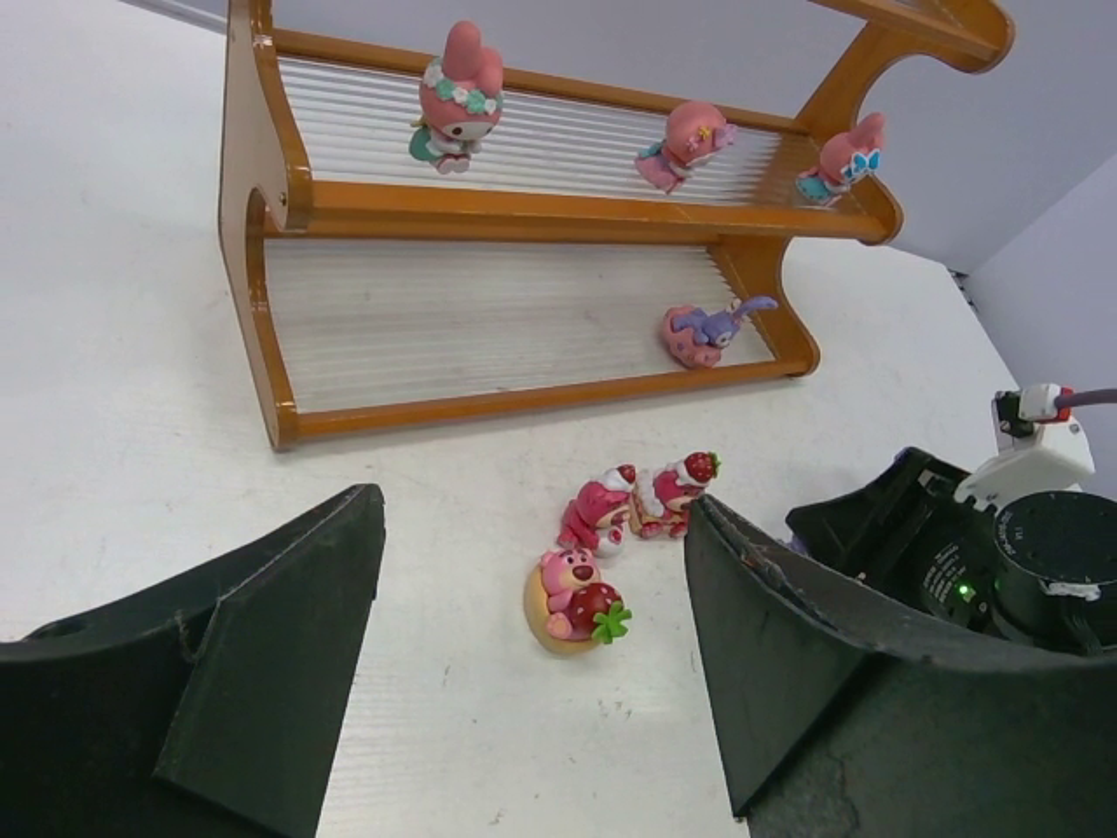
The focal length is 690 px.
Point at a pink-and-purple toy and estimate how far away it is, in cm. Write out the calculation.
Position in the image: (850, 152)
Opposite edges: (831, 140), (860, 179)
Size in the image = sqrt((860 - 831)^2 + (179 - 140)^2) = 49 px
Actual size: about 3.7 cm
Distance from the camera = focal length * actual size / size in the image = 690 * 3.7 / 49 = 52.1 cm
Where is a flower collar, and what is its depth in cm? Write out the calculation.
Position in the image: (475, 103)
Opposite edges: (427, 71), (496, 111)
Size in the image = sqrt((496 - 427)^2 + (111 - 71)^2) = 80 px
Actual size: about 3.8 cm
Distance from the camera = focal length * actual size / size in the image = 690 * 3.8 / 80 = 32.8 cm
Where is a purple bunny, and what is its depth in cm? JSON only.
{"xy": [716, 330], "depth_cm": 57.5}
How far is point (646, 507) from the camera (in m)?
0.473
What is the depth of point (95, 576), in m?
0.337
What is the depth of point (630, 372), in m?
0.578
